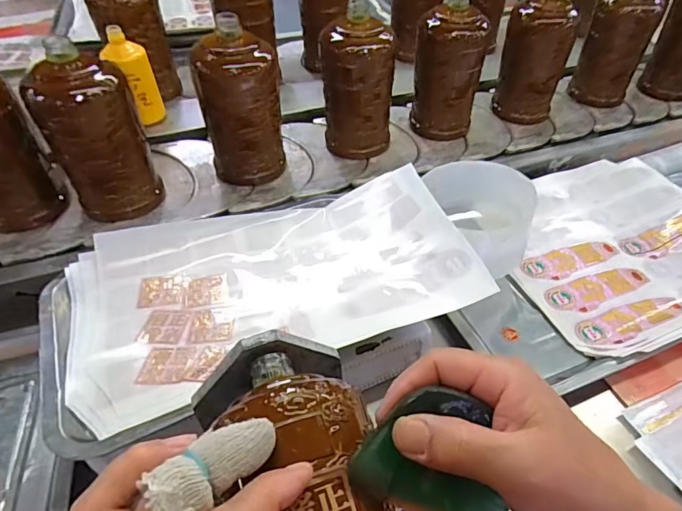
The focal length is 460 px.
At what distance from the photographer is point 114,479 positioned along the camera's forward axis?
187 millimetres

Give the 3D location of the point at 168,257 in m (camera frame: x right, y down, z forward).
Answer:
(-0.164, 0.003, 0.452)

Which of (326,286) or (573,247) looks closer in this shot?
(326,286)

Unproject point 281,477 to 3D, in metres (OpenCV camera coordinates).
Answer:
(-0.025, 0.093, 0.192)

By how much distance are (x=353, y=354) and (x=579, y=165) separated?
1.547 feet

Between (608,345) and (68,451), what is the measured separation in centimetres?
43.4

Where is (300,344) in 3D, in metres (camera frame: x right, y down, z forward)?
(-0.026, 0.058, 0.298)

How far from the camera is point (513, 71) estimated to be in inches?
25.77

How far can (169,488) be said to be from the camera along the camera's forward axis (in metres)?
0.174

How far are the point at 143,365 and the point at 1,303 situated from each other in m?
0.204

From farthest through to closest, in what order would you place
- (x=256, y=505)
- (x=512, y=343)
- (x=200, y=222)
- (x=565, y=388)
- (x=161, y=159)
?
(x=161, y=159) → (x=200, y=222) → (x=512, y=343) → (x=565, y=388) → (x=256, y=505)

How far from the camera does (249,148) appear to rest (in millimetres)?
552

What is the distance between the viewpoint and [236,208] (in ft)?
1.788

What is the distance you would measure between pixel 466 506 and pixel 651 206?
49.8 centimetres

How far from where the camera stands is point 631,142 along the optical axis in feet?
2.157

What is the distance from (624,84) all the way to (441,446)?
0.753 metres

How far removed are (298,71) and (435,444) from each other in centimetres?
75.0

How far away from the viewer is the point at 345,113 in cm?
59.2

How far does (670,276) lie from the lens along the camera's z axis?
47.7cm

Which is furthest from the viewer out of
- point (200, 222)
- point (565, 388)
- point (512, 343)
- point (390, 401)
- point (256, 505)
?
point (200, 222)

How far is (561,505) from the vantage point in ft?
0.616

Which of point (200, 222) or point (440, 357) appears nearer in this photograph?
point (440, 357)

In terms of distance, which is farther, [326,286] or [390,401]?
[326,286]
